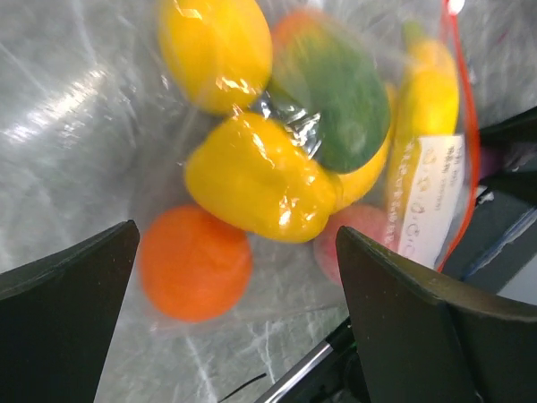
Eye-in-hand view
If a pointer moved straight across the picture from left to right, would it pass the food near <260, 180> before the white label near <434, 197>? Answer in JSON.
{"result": "yes"}

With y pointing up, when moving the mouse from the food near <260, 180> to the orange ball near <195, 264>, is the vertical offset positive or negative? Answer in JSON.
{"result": "negative"}

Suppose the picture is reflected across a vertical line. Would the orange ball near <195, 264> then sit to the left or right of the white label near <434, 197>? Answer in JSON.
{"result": "right"}

